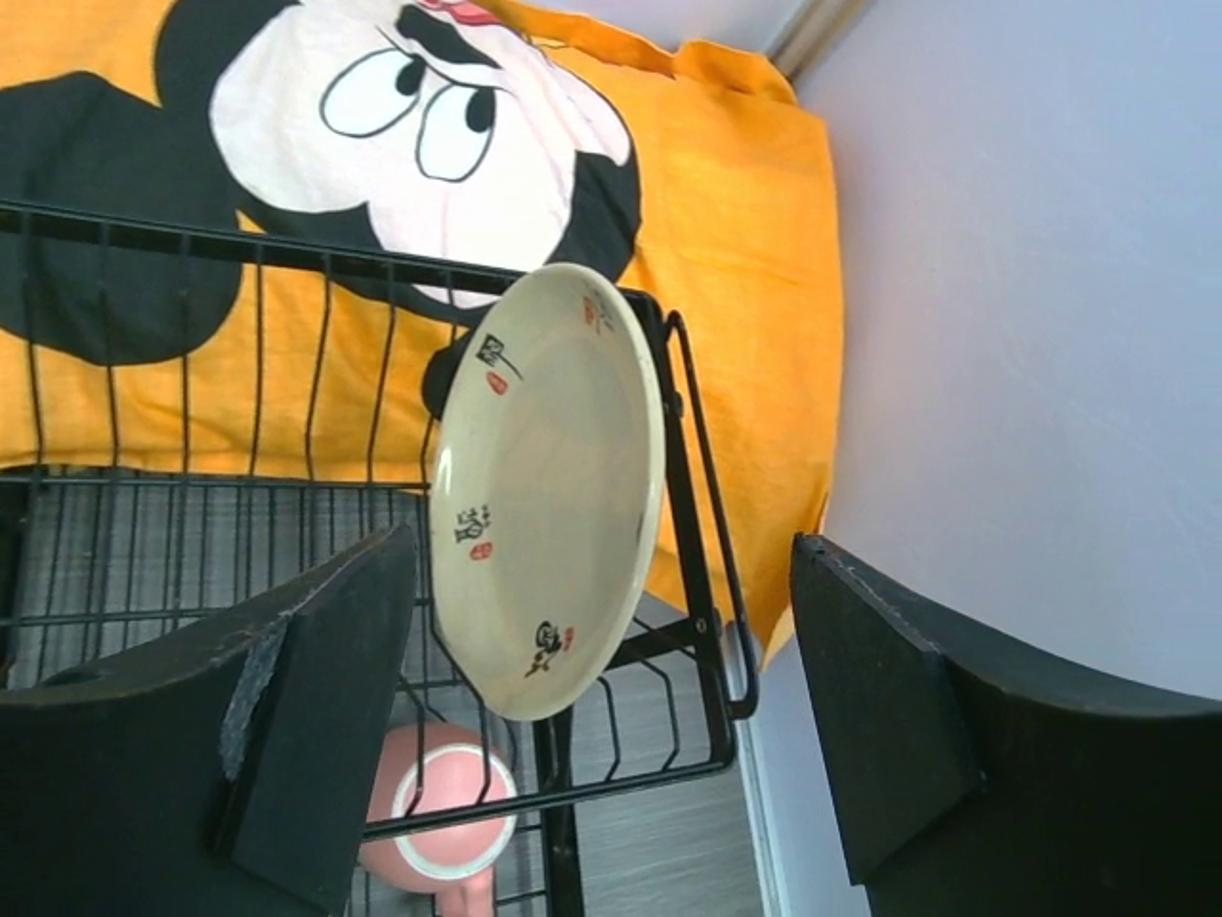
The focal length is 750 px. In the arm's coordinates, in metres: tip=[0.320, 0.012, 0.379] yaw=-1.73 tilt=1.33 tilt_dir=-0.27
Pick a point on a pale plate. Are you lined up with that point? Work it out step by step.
Pale plate: pixel (545, 497)
Where the gripper would land, going straight down: (444, 662)
Offset right in the picture: about 0.023 m
Offset up in the picture: about 0.054 m
Picture right, in the arm's axes = (cos(yaw), sin(yaw)) = (cos(-1.73), sin(-1.73)) = (-0.159, -0.987)
Picture up, in the arm's axes = (-sin(yaw), cos(yaw)) = (0.987, -0.159)
Move = offset right * picture right + offset up * picture up = 0.023 * (-0.159, -0.987) + 0.054 * (0.987, -0.159) = (0.050, -0.031) m
Target = tip + move = (0.320, 0.012) + (0.050, -0.031) = (0.370, -0.019) m
Distance to move = sqrt(0.050^2 + (-0.031)^2) = 0.059 m
Lined up (within 0.02 m)? 0.059 >= 0.02, so no
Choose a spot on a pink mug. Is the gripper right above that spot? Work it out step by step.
Pink mug: pixel (443, 860)
Where the gripper would land, going straight down: (444, 662)
Offset right in the picture: about 0.025 m
Offset up in the picture: about -0.070 m
Picture right, in the arm's axes = (cos(yaw), sin(yaw)) = (cos(-1.73), sin(-1.73)) = (-0.159, -0.987)
Picture up, in the arm's axes = (-sin(yaw), cos(yaw)) = (0.987, -0.159)
Move = offset right * picture right + offset up * picture up = 0.025 * (-0.159, -0.987) + (-0.070) * (0.987, -0.159) = (-0.073, -0.014) m
Target = tip + move = (0.320, 0.012) + (-0.073, -0.014) = (0.247, -0.002) m
Distance to move = sqrt((-0.073)^2 + (-0.014)^2) = 0.074 m
Lined up (within 0.02 m)? 0.074 >= 0.02, so no
